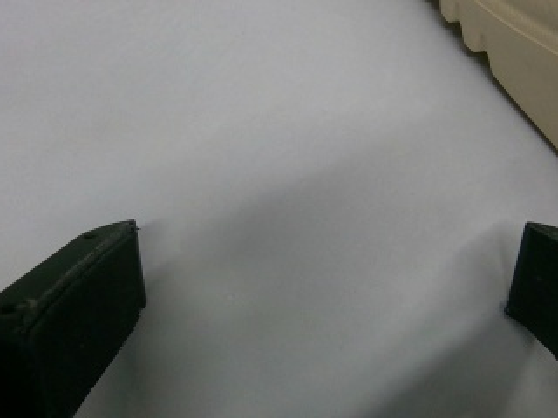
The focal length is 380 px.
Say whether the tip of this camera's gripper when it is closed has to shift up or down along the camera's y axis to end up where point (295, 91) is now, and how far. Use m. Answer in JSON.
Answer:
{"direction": "up", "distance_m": 0.051}

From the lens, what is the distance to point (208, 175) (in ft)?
0.412

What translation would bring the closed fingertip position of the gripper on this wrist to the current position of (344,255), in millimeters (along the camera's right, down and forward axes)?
(5, 6, -2)

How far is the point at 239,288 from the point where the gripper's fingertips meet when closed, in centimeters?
3.0

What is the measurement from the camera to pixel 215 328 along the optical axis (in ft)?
0.344

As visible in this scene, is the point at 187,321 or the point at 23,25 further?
the point at 23,25

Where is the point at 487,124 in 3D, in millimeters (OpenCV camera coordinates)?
(76, -31, 134)

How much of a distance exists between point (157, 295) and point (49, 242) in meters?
0.038

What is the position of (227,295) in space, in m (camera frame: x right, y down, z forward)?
(-0.015, 0.024, 0.108)

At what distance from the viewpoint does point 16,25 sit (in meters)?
0.152

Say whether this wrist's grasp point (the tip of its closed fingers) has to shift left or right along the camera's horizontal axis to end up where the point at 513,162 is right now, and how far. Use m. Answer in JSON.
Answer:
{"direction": "right", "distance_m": 0.066}

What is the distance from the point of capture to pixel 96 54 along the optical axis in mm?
149

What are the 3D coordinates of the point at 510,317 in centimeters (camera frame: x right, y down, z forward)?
(5.9, 2.8, 9.4)

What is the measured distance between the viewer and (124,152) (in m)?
0.132

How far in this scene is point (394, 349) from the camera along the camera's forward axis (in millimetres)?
106

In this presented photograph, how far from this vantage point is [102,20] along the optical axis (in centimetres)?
15.3

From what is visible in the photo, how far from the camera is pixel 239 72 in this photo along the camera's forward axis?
0.471ft

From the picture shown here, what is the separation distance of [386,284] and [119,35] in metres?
0.139

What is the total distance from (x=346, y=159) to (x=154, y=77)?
78mm

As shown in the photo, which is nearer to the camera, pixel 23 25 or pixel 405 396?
pixel 405 396

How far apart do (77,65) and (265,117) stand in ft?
0.251

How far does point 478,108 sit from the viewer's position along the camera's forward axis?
0.450 ft

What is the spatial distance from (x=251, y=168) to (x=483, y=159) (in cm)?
8.0

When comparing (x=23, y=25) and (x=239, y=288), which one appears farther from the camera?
(x=23, y=25)
